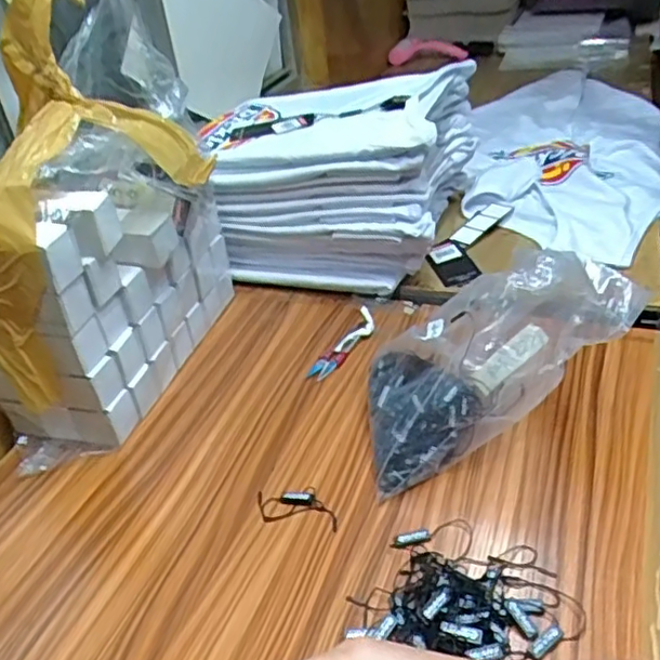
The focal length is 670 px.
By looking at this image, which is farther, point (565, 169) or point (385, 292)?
point (565, 169)

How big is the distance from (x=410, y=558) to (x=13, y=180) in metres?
0.421

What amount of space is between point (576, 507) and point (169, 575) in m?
0.328

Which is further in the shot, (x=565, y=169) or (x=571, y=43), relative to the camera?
(x=571, y=43)

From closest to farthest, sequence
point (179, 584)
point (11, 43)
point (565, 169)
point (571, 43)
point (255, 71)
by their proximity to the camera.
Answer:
point (179, 584) → point (11, 43) → point (565, 169) → point (255, 71) → point (571, 43)

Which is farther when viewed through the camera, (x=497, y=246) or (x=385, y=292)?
(x=497, y=246)

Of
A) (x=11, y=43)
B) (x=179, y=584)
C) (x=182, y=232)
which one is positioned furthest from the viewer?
(x=182, y=232)

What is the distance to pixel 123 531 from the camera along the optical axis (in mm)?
566

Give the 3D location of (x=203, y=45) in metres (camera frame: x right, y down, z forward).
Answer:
(-0.193, -0.434, 1.038)

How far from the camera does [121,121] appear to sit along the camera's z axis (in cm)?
60.7

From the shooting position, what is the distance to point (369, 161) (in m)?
0.715

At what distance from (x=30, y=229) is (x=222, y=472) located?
260 millimetres

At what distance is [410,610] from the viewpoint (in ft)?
1.486

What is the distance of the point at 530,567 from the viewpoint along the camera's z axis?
1.600 ft

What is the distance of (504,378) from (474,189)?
0.421 m

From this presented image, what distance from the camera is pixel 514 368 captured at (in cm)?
61.2

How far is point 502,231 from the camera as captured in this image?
89.3 cm

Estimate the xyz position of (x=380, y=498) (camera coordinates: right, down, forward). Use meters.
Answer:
(0.042, 0.142, 0.559)

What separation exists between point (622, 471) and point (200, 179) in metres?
0.479

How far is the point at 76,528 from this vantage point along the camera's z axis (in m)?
0.570

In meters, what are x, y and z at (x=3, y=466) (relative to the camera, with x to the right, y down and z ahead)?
(-0.310, 0.130, 0.638)

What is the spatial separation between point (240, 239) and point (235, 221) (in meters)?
0.027

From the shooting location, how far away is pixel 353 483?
57.3 cm
